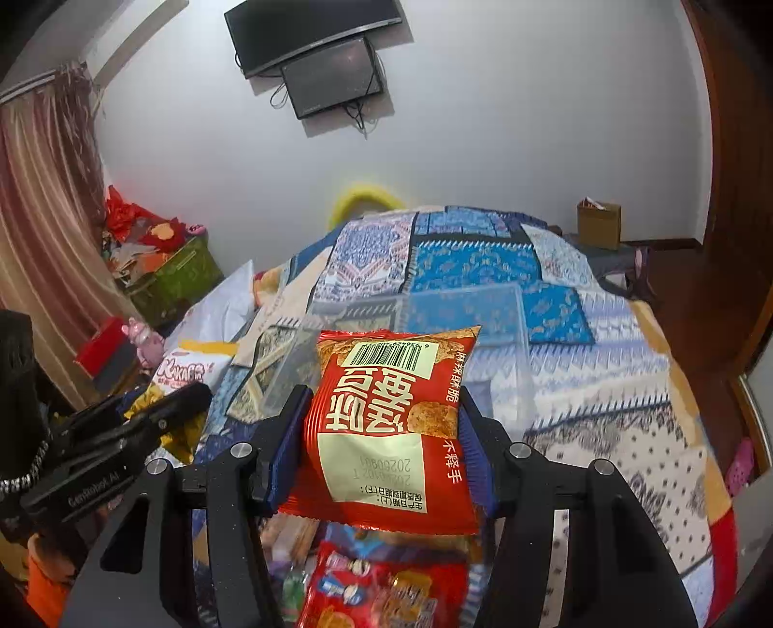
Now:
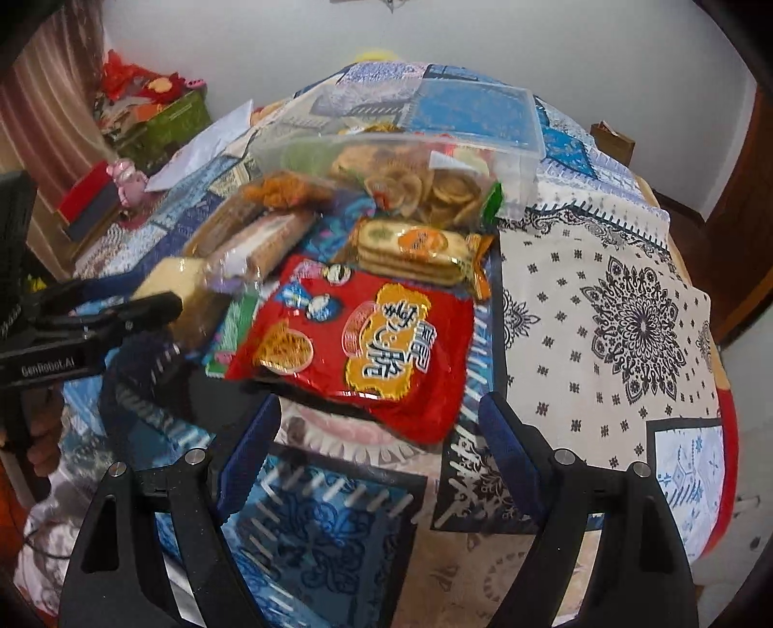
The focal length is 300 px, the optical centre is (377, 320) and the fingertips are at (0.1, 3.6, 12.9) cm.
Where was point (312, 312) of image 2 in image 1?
[347, 599]
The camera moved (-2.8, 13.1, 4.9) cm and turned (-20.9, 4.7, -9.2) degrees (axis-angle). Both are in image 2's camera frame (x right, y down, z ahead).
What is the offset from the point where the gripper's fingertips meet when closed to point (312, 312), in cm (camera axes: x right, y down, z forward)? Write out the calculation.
In image 1: (347, 599)
Lens distortion: too large to triangulate
Depth ≈ 14.8 cm
Right of the camera = (x - centre x) · depth / focal length = (312 - 377) · 14.8 / 300 = -3.2 cm
Down from the camera = (y - centre y) · depth / focal length = (312 - 320) · 14.8 / 300 = -0.4 cm
Offset = (right, down, depth) - fingertips = (-3.2, -0.4, 14.8) - (0.1, 3.6, 12.9) = (-3.3, -4.0, 1.9) cm
Would the fingertips close on that exact spot? no
